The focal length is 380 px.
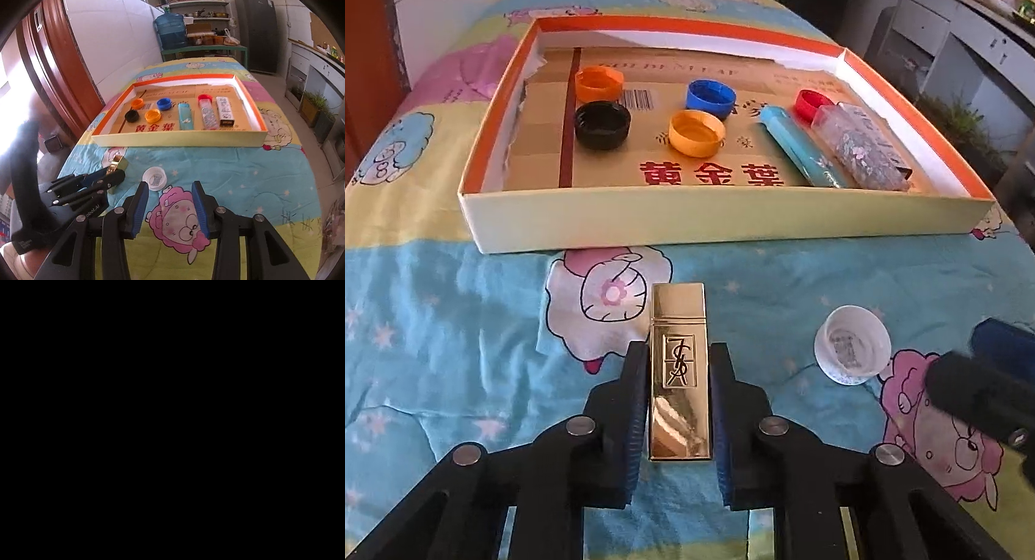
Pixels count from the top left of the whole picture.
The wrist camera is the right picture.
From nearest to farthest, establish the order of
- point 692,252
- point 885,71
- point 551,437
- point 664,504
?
1. point 551,437
2. point 664,504
3. point 692,252
4. point 885,71

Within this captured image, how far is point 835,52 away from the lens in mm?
309

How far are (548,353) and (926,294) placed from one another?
178mm

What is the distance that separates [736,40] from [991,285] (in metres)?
0.287

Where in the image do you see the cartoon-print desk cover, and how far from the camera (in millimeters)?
(443,326), 118 millimeters

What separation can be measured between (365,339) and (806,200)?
0.191m

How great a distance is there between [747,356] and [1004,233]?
0.852 feet

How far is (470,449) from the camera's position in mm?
64

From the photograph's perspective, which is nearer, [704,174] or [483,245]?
[483,245]

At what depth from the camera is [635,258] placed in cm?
15.0

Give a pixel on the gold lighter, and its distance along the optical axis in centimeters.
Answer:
(678, 368), 11.1 centimeters

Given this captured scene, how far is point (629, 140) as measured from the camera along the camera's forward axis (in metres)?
0.193

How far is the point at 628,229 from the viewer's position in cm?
14.4

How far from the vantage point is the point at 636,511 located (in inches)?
3.86

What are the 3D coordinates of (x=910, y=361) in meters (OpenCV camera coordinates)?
(0.097, 0.037, 0.143)

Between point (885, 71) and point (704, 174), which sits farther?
point (885, 71)

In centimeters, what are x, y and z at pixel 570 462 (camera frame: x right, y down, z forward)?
(-2.3, 3.6, 6.6)

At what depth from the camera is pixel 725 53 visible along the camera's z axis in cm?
29.8

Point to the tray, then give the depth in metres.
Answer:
(688,219), 0.146 metres

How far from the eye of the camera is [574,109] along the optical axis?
199 millimetres

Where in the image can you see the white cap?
[851, 344]
